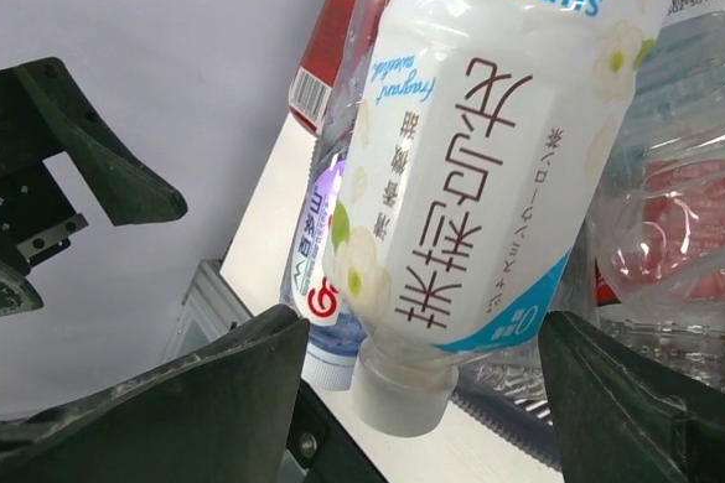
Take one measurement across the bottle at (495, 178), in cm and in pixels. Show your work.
Physical size ≈ 5.0 cm
Opposite edges: (354, 131), (585, 209)
Size in the image = √((585 − 354)² + (209 − 131)²) = 244 px
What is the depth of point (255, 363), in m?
0.106
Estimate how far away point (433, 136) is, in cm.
10.0
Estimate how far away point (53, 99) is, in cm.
29.0
